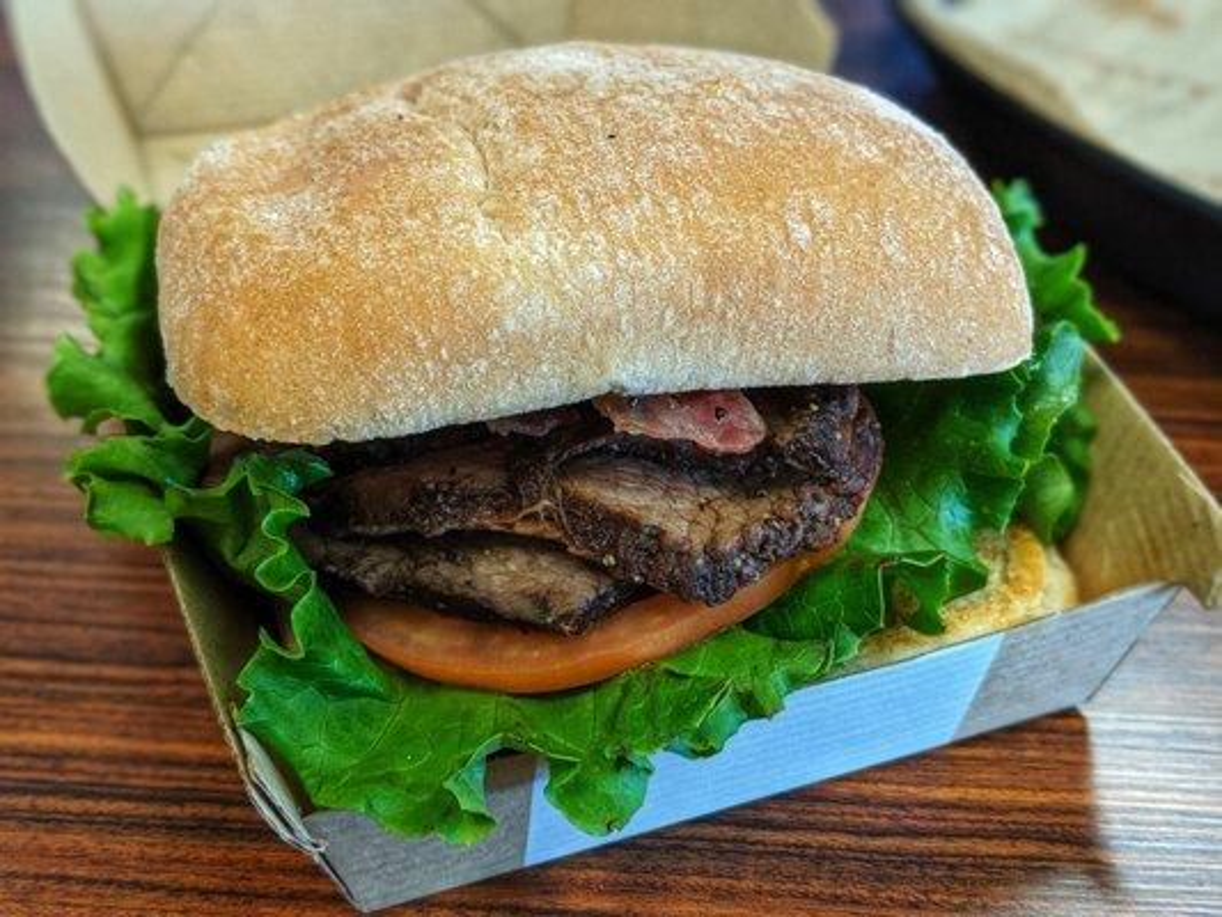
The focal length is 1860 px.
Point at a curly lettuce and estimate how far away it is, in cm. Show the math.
Pixel: (627, 714)
Edge pixels: (104, 530), (1067, 530)
Span in the image = 1067 - 104 = 963 px
True span: about 13.5 cm
Distance from the camera = focal length * true span / span in the image = 1860 * 13.5 / 963 = 26.1 cm
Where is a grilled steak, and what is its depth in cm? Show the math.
Pixel: (636, 494)
Edge pixels: (315, 507), (874, 475)
Span in the image = sqrt((874 - 315)^2 + (507 - 475)^2) = 560 px
True span: about 7.8 cm
Distance from the camera = focal length * true span / span in the image = 1860 * 7.8 / 560 = 25.9 cm
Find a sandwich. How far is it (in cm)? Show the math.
Pixel: (581, 411)
Edge pixels: (76, 457), (1076, 374)
Span in the image = sqrt((1076 - 76)^2 + (457 - 374)^2) = 1003 px
True span: about 14.0 cm
Distance from the camera = focal length * true span / span in the image = 1860 * 14.0 / 1003 = 26.0 cm
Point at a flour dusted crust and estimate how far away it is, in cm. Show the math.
Pixel: (578, 244)
Edge pixels: (166, 271), (998, 216)
Span in the image = sqrt((998 - 166)^2 + (271 - 216)^2) = 834 px
True span: about 11.5 cm
Distance from the camera = focal length * true span / span in the image = 1860 * 11.5 / 834 = 25.6 cm
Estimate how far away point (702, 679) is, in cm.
25.4
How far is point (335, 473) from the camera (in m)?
0.270
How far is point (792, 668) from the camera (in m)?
0.251
